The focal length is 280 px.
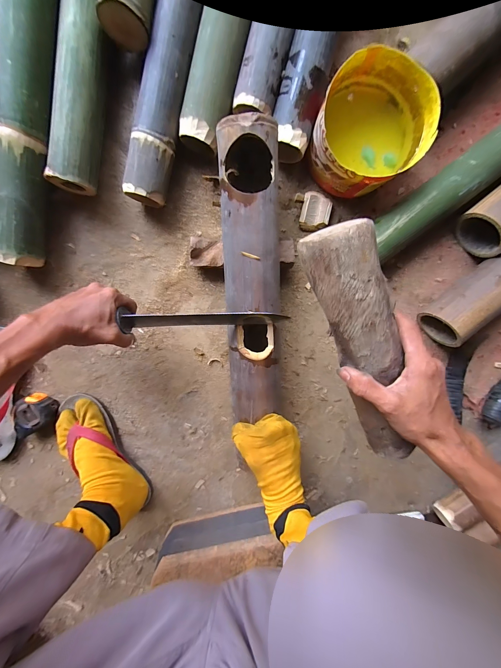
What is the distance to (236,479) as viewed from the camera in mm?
530

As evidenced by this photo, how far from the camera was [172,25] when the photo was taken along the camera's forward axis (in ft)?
1.153

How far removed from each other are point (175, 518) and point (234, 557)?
15.6cm

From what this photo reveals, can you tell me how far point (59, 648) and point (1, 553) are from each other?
122 millimetres

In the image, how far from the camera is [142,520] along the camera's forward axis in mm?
528

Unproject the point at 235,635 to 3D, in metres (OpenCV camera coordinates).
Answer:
(-0.016, 0.319, 0.293)

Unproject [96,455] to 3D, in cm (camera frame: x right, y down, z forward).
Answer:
(-25.0, 19.8, 44.9)

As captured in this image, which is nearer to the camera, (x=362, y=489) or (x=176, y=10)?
(x=176, y=10)

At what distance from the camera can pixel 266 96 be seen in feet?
1.246

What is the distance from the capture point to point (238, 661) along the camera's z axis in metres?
0.271

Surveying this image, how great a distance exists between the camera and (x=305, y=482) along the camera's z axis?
54.3 cm

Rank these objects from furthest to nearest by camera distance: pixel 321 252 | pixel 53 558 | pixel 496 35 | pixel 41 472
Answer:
pixel 41 472 > pixel 496 35 > pixel 53 558 > pixel 321 252

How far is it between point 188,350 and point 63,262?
249mm

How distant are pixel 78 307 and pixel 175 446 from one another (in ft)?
1.024

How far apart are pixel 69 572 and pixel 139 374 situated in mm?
269

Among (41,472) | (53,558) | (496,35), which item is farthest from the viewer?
(41,472)

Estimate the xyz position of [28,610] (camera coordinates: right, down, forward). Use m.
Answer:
(-0.228, 0.284, 0.283)

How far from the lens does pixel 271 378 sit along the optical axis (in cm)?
41.2

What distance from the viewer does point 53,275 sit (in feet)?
1.500

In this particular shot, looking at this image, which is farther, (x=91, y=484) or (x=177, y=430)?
(x=177, y=430)

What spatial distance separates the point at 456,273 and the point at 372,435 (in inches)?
13.83

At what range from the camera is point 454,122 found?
17.35 inches

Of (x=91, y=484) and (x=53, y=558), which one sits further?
(x=91, y=484)
